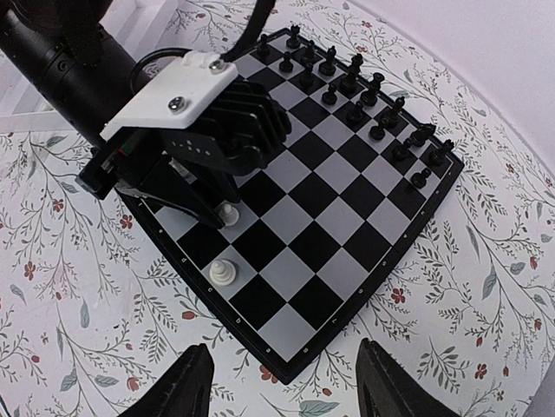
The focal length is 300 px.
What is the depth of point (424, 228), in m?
0.264
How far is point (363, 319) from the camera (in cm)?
22.9
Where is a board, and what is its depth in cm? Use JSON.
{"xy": [334, 213], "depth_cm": 24.5}
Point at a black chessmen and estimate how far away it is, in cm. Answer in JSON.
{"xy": [326, 69], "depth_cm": 30.1}
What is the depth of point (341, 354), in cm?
21.7
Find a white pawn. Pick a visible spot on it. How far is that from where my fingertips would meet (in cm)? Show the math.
Where the fingertips would meet: pixel (282, 357), depth ~ 9.3 cm
White pawn: pixel (222, 269), depth ~ 21.6 cm
Forward = object depth - fingertip depth = 21.6 - 9.3 = 12.3 cm
Right of the fingertips ~ -4.3 cm
Down from the fingertips ~ -0.5 cm
Distance = sqrt(forward**2 + right**2 + down**2) = sqrt(12.3**2 + (-4.3)**2 + (-0.5)**2) = 13.0 cm
